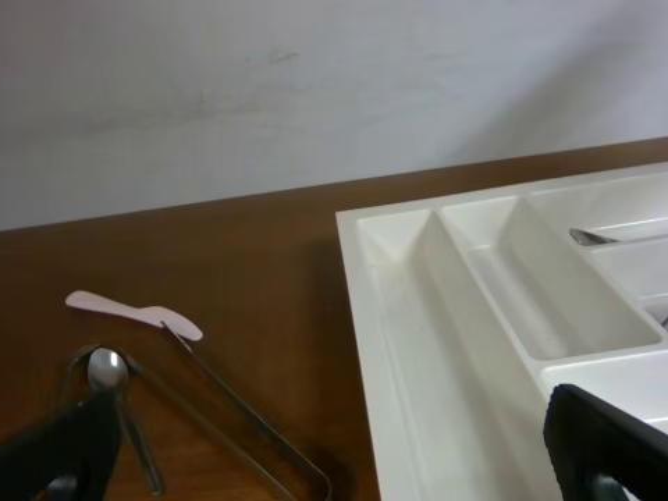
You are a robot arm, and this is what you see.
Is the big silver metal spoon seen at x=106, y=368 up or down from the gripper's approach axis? down
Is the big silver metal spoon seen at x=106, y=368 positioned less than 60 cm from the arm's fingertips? yes
